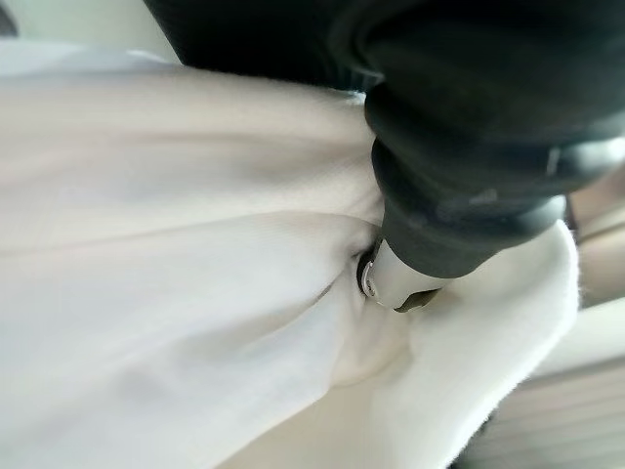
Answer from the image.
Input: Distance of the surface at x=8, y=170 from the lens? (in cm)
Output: 8.7
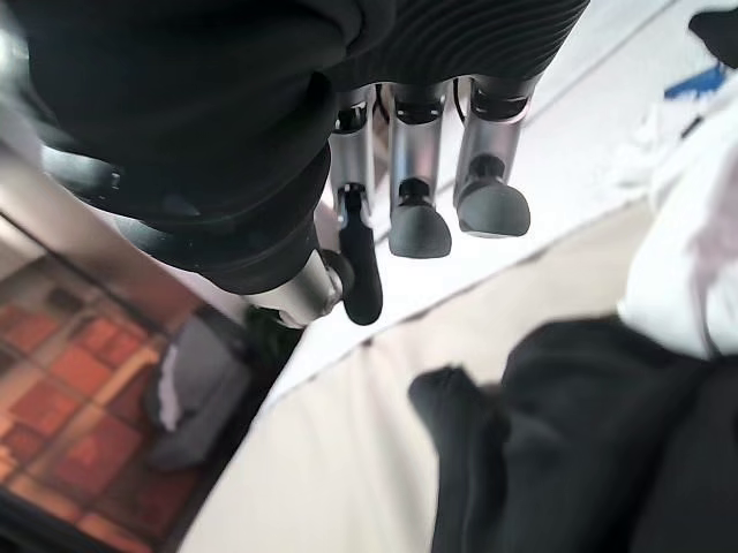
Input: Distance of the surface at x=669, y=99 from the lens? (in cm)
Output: 41.4
